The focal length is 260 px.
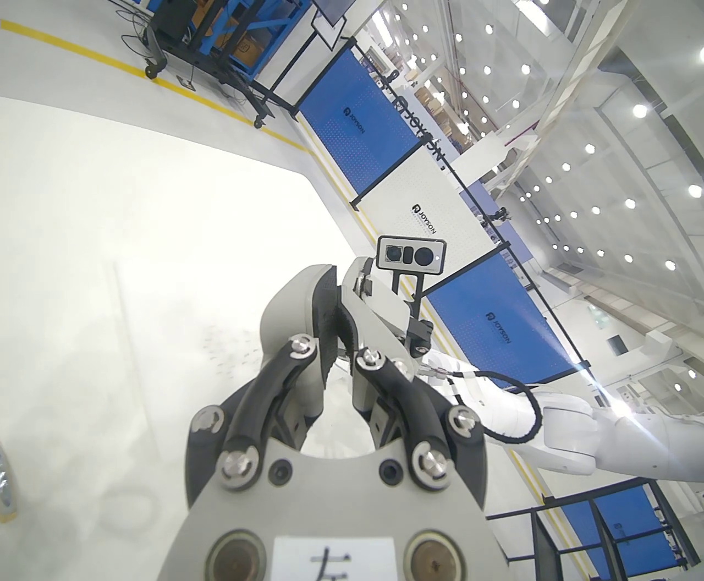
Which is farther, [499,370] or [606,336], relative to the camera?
[606,336]

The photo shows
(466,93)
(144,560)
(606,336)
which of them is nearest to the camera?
(144,560)

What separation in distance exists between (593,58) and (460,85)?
310.0 cm

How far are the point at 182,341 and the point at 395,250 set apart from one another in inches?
9.40

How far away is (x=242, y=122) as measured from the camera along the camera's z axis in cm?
220.6

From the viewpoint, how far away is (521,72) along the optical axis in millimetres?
4155

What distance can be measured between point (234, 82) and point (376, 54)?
191.6 cm

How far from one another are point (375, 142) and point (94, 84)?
258.0cm

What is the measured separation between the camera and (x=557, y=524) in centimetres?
334.6

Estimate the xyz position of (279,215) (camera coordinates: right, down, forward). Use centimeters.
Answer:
(-12.9, -15.5, 54.1)

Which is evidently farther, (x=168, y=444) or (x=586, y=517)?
(x=586, y=517)

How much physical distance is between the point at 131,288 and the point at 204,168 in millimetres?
270

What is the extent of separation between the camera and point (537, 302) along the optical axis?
2803mm

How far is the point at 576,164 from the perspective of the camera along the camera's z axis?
4549mm

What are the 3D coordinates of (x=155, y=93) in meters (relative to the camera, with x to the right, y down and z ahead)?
(-1.147, -1.211, 1.518)

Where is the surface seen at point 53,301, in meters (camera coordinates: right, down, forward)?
(-0.239, 0.009, 0.201)

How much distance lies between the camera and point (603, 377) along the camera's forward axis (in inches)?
178.87

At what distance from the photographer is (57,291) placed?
207 millimetres

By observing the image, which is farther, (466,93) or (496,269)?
(466,93)

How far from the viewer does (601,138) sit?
12.177 ft

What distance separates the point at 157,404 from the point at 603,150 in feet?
20.01

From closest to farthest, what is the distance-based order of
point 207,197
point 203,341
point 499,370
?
point 203,341 → point 207,197 → point 499,370

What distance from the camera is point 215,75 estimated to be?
2.03 meters
